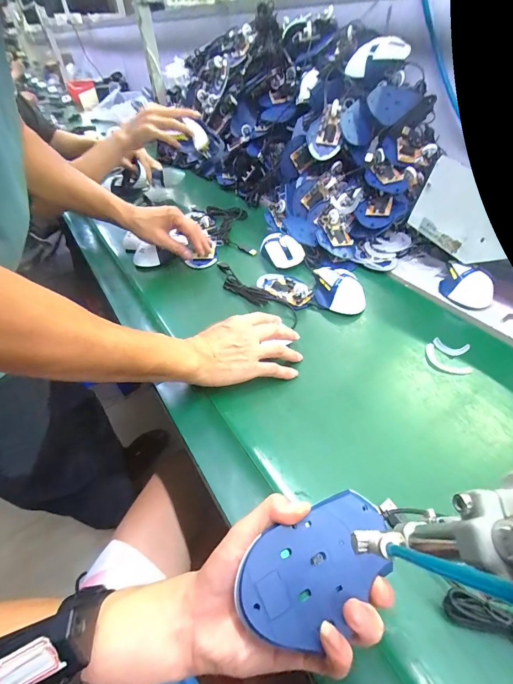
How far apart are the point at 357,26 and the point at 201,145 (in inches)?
19.76

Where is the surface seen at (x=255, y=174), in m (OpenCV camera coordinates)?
(-0.002, -0.468, 0.924)

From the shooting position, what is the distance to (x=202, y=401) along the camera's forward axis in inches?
16.83

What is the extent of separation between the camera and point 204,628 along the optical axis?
0.234 m

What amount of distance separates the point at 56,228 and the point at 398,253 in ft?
2.939

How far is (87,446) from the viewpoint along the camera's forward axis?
2.767 ft

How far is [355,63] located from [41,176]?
0.723 meters

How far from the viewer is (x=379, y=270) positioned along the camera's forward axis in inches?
25.19

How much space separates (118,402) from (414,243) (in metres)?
1.224

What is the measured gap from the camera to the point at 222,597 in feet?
0.772

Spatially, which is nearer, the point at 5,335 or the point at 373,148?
the point at 5,335

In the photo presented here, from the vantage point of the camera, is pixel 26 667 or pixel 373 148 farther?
pixel 373 148

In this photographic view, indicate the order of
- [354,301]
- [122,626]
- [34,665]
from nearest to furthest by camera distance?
[34,665]
[122,626]
[354,301]

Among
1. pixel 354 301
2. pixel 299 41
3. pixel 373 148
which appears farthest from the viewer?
pixel 299 41

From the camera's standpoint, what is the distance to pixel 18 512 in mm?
1081

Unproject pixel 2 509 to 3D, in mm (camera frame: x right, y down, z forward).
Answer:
(-835, 550, 1083)

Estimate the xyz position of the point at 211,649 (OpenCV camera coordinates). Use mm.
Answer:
(-31, 209, 224)

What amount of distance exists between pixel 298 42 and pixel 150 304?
81.9cm

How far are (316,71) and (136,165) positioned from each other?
0.522 m

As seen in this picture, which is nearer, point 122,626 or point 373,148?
point 122,626

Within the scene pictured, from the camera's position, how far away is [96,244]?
79.8 cm

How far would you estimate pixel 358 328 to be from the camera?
53.4cm

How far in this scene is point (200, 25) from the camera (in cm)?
159.2
